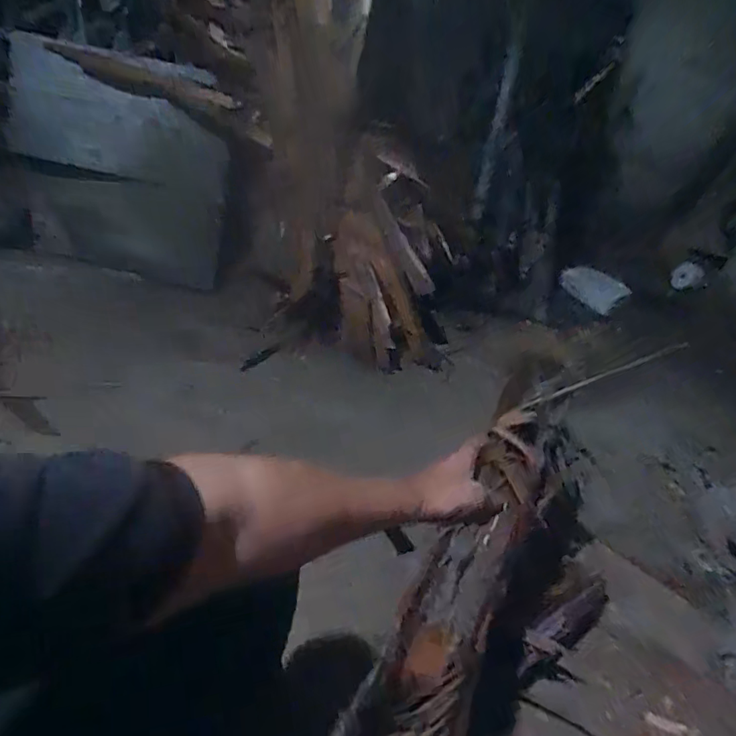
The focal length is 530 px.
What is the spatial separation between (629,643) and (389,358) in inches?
30.90

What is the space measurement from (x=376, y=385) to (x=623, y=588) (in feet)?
2.36

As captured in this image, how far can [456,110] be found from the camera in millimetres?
1303

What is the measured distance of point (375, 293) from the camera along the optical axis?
1321 mm

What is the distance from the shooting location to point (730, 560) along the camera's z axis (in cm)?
91.0

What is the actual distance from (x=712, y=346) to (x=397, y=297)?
3.437ft

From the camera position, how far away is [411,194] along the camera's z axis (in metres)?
1.41

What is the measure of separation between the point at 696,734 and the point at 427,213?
1.30m

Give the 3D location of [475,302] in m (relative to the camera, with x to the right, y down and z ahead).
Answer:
(0.385, -0.234, 1.884)

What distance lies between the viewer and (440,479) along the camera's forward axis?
49.4cm

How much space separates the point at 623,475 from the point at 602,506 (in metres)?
0.11

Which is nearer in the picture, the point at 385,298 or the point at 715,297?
the point at 385,298

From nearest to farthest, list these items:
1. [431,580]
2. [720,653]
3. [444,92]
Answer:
[431,580] < [720,653] < [444,92]

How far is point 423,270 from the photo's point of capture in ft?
4.34

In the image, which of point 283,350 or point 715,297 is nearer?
point 283,350

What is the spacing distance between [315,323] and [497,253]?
76.2 centimetres

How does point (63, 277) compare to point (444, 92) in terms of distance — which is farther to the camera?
point (63, 277)

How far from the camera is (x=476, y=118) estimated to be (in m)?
1.36

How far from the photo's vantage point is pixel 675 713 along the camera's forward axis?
2.492 ft

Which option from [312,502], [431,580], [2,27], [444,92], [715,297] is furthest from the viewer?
[715,297]

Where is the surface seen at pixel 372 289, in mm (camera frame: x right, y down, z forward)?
(11, -197, 1318)

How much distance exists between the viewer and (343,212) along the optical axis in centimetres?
127.3

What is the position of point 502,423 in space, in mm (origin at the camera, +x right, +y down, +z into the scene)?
(163, 68, 641)
